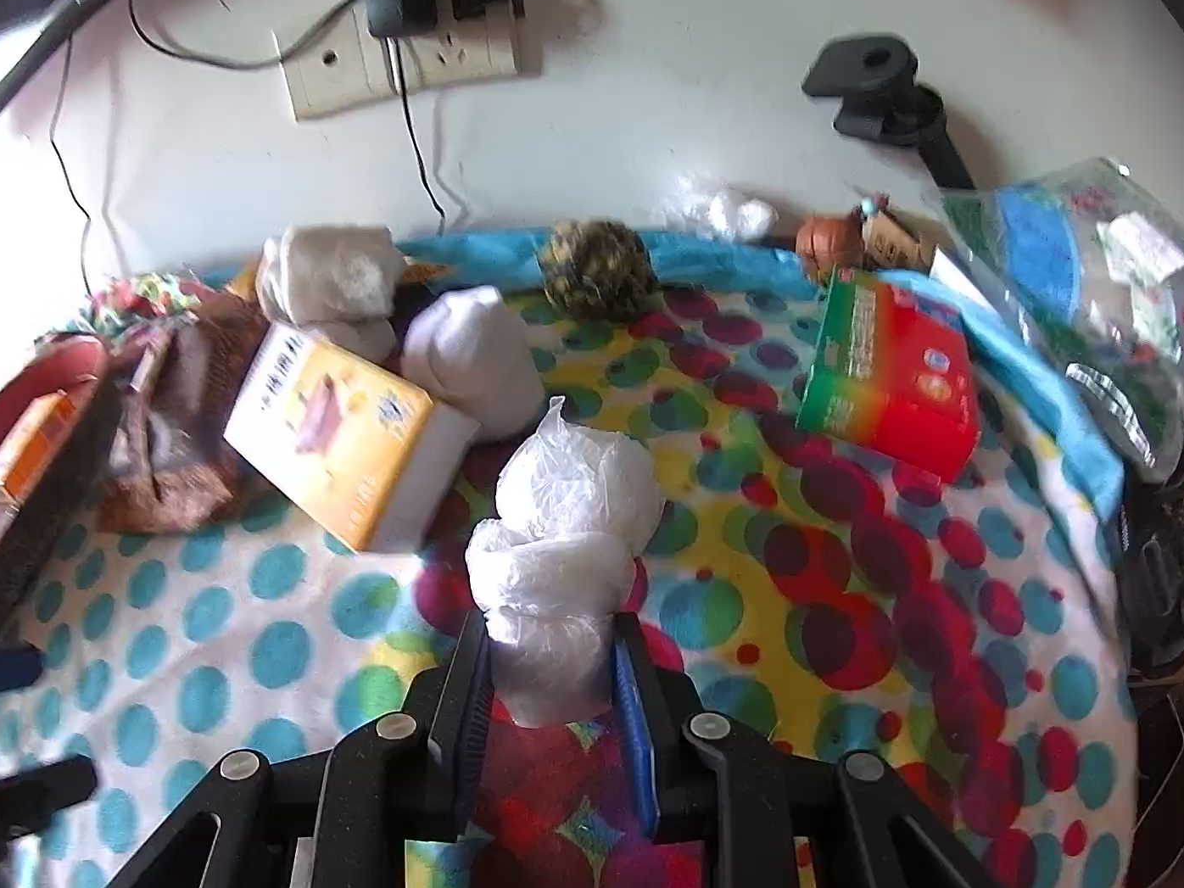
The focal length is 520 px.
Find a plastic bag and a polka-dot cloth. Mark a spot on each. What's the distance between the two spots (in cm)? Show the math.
Plastic bag: at (573, 479), depth ≈ 12.1 cm
Polka-dot cloth: at (837, 598), depth ≈ 14.2 cm
Difference across the image ≈ 9.1 cm
Depth difference = 14.2 - 12.1 = 2.1 cm
Total distance = √(difference across the image² + depth difference²) = √(9.1² + 2.1²) = 9.3 cm
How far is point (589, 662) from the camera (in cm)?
10.8
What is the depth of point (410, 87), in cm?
26.2
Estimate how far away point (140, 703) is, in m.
0.137
